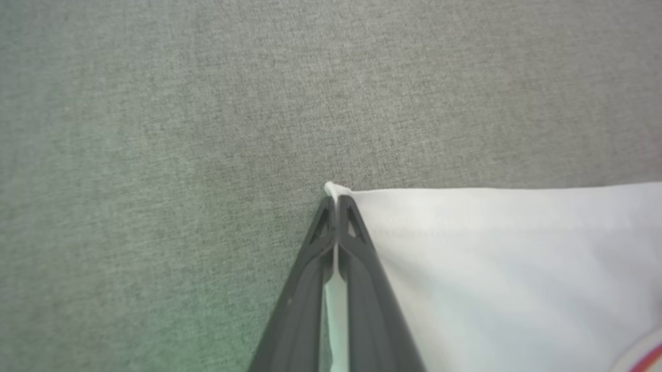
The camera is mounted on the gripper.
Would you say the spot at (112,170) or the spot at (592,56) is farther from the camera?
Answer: spot at (592,56)
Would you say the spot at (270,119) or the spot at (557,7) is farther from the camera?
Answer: spot at (557,7)
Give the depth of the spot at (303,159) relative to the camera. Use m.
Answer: 0.104
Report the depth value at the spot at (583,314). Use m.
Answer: 0.098
